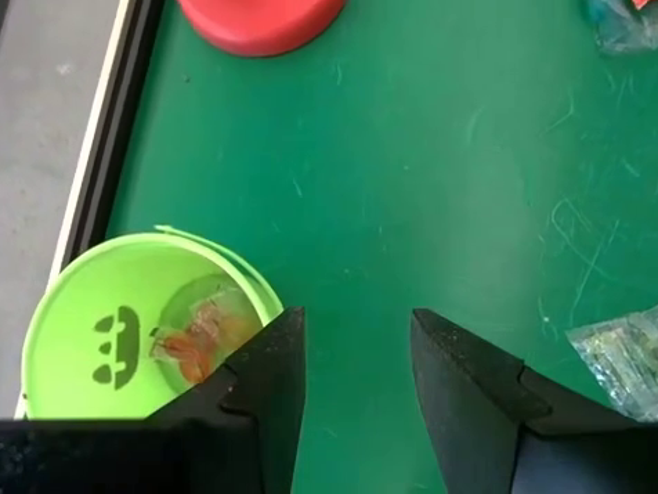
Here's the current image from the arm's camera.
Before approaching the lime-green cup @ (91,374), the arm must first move 159 millimetres left and 120 millimetres down.
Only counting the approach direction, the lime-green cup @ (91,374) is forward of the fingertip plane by 148 millimetres.
